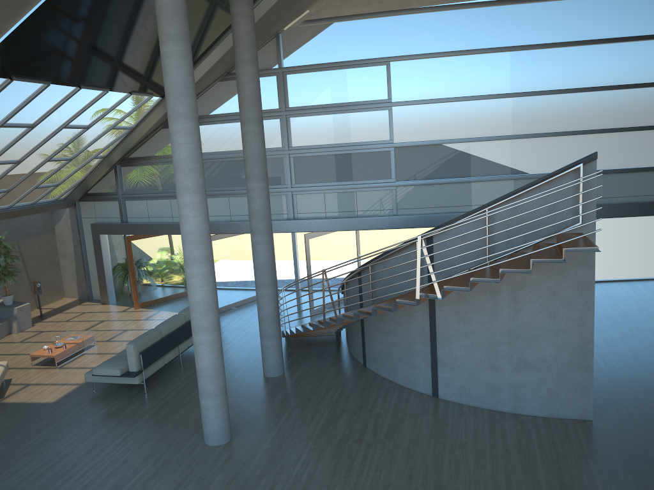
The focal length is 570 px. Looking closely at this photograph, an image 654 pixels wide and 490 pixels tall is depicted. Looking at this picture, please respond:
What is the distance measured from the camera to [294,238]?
44.6ft

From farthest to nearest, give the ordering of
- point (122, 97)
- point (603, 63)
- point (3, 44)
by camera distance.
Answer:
point (603, 63)
point (122, 97)
point (3, 44)

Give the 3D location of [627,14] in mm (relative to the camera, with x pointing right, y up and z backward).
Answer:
(6287, 4831, -11850)

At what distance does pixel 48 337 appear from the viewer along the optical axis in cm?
1311

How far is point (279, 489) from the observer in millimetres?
6677

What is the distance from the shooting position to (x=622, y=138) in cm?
1230

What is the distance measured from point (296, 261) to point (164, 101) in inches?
186

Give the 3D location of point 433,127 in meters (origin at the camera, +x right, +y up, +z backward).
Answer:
(2.36, 2.62, -12.57)

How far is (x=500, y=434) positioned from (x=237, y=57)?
6.87 meters

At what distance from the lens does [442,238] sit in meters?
8.19

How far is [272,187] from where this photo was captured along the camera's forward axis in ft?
44.5

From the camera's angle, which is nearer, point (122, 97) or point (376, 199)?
point (122, 97)

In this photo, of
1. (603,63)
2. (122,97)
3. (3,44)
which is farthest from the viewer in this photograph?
(603,63)

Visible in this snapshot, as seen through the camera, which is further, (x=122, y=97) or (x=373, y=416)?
(x=122, y=97)

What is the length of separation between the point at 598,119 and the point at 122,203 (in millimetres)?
11814

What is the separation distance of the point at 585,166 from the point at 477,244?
169 cm

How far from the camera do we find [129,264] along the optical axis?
14.8m

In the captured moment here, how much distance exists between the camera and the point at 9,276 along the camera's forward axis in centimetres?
1369

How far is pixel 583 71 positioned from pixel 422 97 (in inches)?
135

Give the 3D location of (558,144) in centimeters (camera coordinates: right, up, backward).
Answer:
(508, 221, -1242)

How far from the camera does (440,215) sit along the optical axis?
1262 centimetres

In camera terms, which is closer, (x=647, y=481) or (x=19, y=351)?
(x=647, y=481)

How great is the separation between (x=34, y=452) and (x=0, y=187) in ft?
21.1
